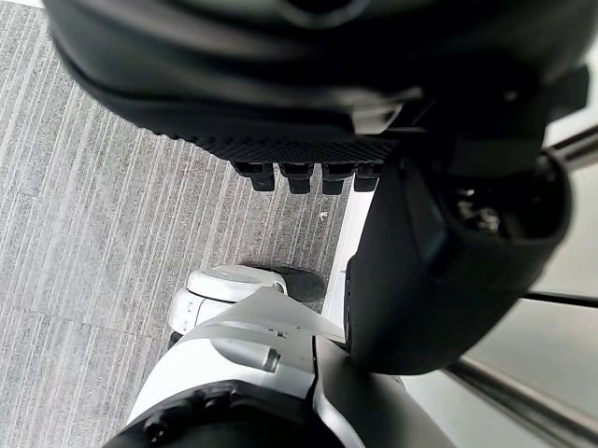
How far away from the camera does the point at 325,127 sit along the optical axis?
54 mm

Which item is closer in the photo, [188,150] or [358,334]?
[358,334]

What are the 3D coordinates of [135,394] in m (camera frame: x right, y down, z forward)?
(-0.360, 0.320, 0.573)

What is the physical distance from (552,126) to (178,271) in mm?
622

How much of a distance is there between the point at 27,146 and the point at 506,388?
0.870 m

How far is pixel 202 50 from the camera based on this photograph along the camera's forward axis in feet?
0.135

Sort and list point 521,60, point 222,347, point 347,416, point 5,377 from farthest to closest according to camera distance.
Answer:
point 5,377, point 222,347, point 347,416, point 521,60

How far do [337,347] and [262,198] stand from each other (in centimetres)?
53.4

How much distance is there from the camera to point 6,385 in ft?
1.834

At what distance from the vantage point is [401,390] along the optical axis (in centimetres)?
8.9

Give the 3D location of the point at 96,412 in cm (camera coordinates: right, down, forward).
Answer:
(-43.7, 35.5, 56.7)

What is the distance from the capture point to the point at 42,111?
595 millimetres

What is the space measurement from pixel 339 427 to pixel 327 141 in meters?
0.066

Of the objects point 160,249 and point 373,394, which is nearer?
point 373,394

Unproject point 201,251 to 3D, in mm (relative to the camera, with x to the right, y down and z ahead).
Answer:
(-235, 29, 599)

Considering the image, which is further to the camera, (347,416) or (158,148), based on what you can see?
(158,148)

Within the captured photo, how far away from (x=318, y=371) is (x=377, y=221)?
4.7 cm

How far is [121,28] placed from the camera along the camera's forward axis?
3.9cm

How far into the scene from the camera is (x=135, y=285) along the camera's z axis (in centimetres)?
58.6

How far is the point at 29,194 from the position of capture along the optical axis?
58.4 centimetres

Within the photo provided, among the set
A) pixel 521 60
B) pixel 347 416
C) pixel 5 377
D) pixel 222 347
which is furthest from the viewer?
pixel 5 377

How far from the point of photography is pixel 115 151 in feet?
1.971
